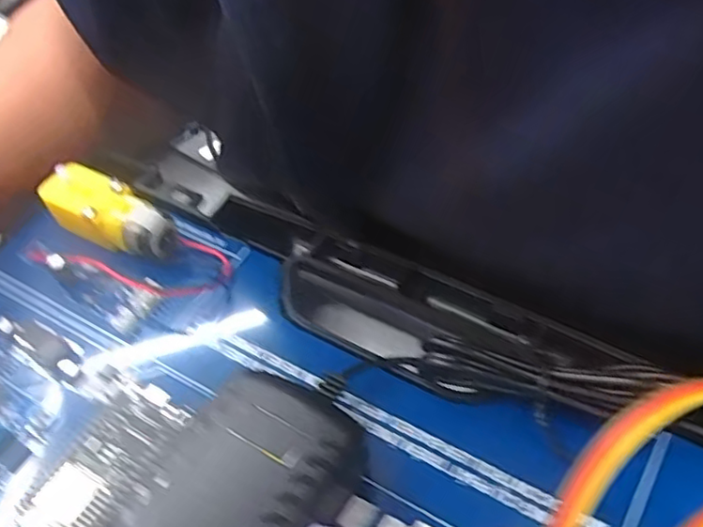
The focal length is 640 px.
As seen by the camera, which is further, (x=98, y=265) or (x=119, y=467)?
(x=98, y=265)

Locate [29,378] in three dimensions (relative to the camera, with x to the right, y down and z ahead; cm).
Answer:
(-12.4, 4.5, 23.6)

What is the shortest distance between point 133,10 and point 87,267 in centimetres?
10.5

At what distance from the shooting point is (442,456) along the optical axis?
207 mm

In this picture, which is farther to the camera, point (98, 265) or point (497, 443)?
point (98, 265)

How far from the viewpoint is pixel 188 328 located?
9.79 inches

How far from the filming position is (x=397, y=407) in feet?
0.736

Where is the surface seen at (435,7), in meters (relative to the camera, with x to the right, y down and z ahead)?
(0.025, -0.076, 0.204)

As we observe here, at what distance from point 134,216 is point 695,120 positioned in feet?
0.663

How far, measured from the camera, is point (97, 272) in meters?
0.262

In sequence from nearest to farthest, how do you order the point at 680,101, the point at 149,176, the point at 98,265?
the point at 680,101, the point at 98,265, the point at 149,176

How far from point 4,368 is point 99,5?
0.151 m

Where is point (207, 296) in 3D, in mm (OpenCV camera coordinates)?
(-59, 15, 259)

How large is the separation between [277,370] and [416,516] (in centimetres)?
7.6

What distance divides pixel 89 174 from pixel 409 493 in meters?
0.190

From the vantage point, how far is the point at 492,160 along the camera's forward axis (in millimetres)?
238

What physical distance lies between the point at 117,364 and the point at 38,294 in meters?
0.055

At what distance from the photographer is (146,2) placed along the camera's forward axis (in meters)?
0.264

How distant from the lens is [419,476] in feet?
0.666

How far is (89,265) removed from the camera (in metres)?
0.263

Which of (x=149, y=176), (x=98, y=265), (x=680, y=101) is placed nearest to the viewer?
(x=680, y=101)

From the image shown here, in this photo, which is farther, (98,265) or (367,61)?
(98,265)

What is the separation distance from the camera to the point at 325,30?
20.5cm
